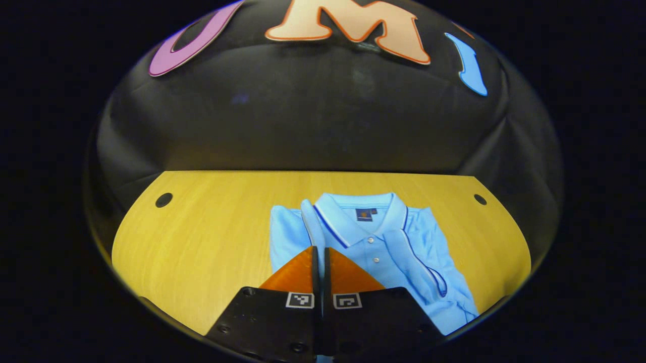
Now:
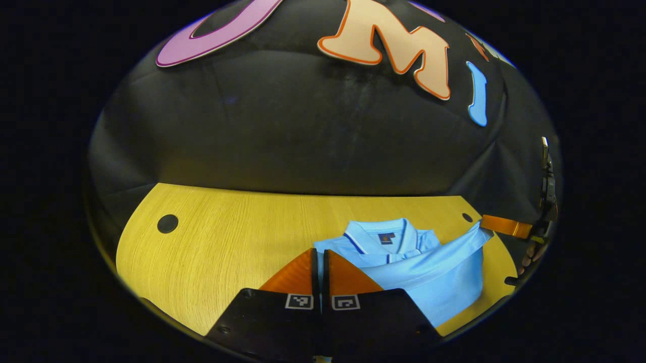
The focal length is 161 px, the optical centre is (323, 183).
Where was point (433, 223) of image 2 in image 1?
[434, 202]
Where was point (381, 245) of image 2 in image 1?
[356, 221]
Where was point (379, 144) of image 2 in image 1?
[354, 114]
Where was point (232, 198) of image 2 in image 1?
[223, 176]
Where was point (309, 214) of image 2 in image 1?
[286, 187]
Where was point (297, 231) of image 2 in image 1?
[268, 201]
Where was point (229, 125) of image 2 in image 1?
[214, 112]
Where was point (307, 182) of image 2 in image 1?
[287, 158]
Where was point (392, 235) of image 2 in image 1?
[374, 211]
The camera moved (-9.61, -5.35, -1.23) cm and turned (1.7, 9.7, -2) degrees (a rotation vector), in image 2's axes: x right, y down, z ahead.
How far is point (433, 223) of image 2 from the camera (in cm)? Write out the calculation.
Match in image 1: (434, 202)
Lens distortion: too large to triangulate
Depth by eye: about 33.2 cm
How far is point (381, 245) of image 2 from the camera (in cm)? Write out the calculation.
Match in image 1: (356, 221)
Lens distortion: too large to triangulate
Depth by eye: about 25.7 cm
